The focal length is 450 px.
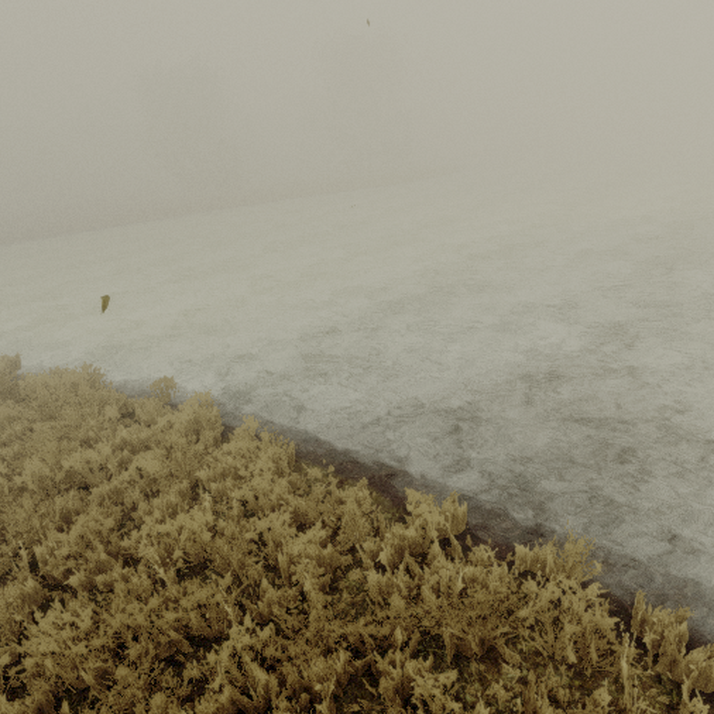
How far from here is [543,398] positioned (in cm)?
690

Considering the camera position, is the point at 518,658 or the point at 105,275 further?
the point at 105,275

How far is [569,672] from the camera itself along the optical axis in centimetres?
335

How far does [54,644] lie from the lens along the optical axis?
11.1ft

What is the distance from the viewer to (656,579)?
402 centimetres

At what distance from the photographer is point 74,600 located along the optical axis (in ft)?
13.2

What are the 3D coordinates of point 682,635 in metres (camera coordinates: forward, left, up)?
(3.34, -2.40, -2.05)

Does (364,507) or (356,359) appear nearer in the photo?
(364,507)

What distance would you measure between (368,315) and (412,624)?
838 cm

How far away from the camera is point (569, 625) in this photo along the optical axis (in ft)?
10.2

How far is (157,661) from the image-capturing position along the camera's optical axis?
3498mm

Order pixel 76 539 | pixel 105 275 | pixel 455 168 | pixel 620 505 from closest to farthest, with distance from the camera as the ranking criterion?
pixel 76 539
pixel 620 505
pixel 105 275
pixel 455 168

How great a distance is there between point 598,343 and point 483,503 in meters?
4.85

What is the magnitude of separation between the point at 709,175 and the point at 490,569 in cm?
3265

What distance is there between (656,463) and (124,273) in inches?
942

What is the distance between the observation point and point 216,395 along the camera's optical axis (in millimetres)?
8308

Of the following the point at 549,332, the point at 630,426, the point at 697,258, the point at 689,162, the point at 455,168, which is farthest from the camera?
the point at 455,168

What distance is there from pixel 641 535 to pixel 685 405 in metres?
2.78

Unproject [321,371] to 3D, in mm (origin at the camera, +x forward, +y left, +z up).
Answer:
(8743, 696, -280)

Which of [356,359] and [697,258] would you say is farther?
[697,258]

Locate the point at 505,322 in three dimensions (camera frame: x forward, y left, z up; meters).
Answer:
(9.80, -3.23, 0.76)
